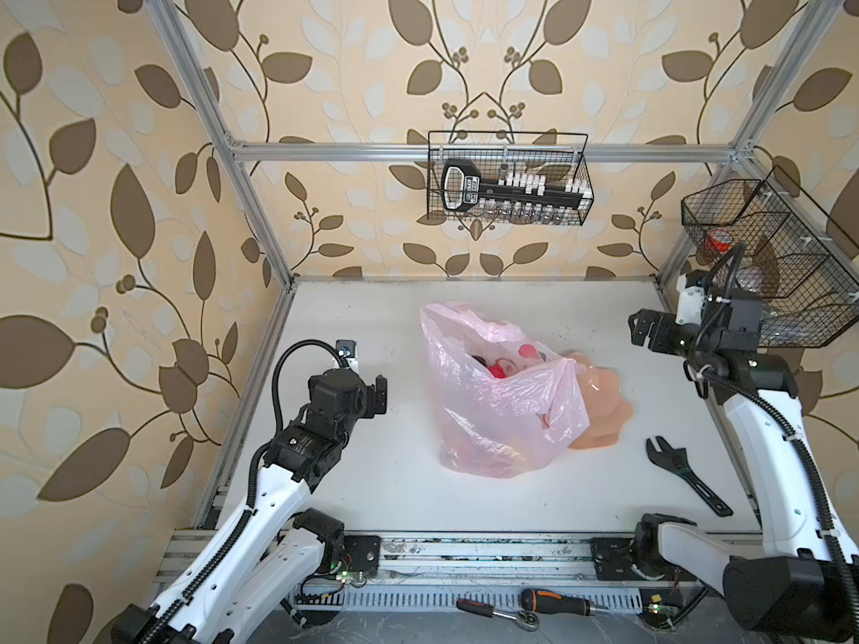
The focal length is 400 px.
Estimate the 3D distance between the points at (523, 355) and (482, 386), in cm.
17.2
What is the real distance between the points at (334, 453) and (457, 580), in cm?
38.5
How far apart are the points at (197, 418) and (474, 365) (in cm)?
62.0
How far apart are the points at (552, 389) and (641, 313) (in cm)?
20.1
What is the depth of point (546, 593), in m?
0.700
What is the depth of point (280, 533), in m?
0.495
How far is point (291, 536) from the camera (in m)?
0.632
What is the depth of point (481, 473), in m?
0.798
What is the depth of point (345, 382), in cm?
58.0
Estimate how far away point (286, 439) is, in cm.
54.6
